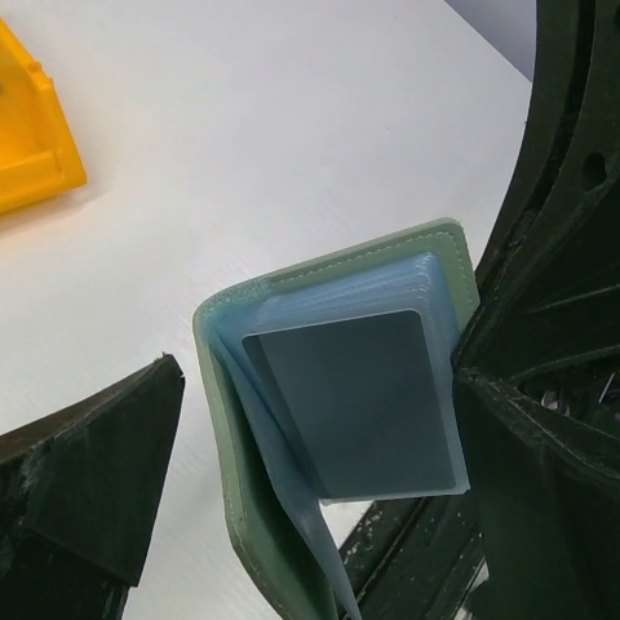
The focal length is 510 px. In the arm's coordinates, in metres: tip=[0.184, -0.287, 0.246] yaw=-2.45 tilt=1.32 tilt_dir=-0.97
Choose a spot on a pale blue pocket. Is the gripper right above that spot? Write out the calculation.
Pale blue pocket: pixel (430, 291)
Where the gripper would land: (309, 385)
Error right in the image ≈ 0.024 m
Error up in the image ≈ 0.020 m
Image right, in the arm's axes = (cos(yaw), sin(yaw)) = (cos(-2.45), sin(-2.45)) = (-0.770, -0.638)
Image up, in the arm's axes = (-sin(yaw), cos(yaw)) = (0.638, -0.770)
Move = error right * image right + error up * image up = 0.024 * (-0.770, -0.638) + 0.020 * (0.638, -0.770) = (-0.006, -0.031) m
New position = tip + move = (0.184, -0.287) + (-0.006, -0.031) = (0.178, -0.318) m
Length of the move = sqrt((-0.006)^2 + (-0.031)^2) = 0.032 m
Lined up (within 0.02 m)? 0.032 >= 0.02, so no
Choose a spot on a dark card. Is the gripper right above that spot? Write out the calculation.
Dark card: pixel (359, 399)
Where the gripper would land: (309, 385)
Error right in the image ≈ 0.017 m
Error up in the image ≈ -0.003 m
Image right, in the arm's axes = (cos(yaw), sin(yaw)) = (cos(-2.45), sin(-2.45)) = (-0.770, -0.638)
Image up, in the arm's axes = (-sin(yaw), cos(yaw)) = (0.638, -0.770)
Move = error right * image right + error up * image up = 0.017 * (-0.770, -0.638) + (-0.003) * (0.638, -0.770) = (-0.015, -0.009) m
New position = tip + move = (0.184, -0.287) + (-0.015, -0.009) = (0.169, -0.296) m
Length of the move = sqrt((-0.015)^2 + (-0.009)^2) = 0.017 m
Lined up (within 0.02 m)? 0.017 < 0.02, so yes
